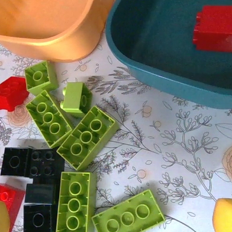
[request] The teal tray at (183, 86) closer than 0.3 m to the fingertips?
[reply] yes
